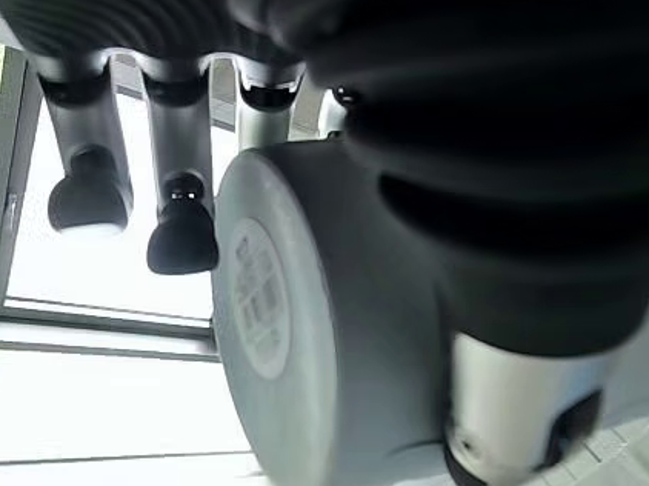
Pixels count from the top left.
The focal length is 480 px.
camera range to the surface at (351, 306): 9 centimetres
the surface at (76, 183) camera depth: 11 centimetres
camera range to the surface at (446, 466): 10 centimetres
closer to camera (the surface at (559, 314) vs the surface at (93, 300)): the surface at (559, 314)
